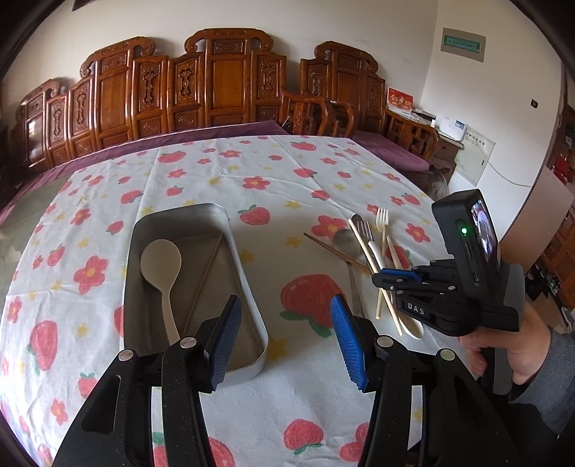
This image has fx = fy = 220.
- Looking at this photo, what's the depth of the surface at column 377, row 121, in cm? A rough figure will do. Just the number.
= 140
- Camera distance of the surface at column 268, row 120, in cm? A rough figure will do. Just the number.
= 119
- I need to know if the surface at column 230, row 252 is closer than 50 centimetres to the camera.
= yes
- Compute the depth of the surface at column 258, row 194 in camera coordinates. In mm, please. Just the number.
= 397
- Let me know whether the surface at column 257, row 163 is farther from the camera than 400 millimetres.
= yes
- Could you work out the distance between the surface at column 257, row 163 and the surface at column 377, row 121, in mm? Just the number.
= 1399
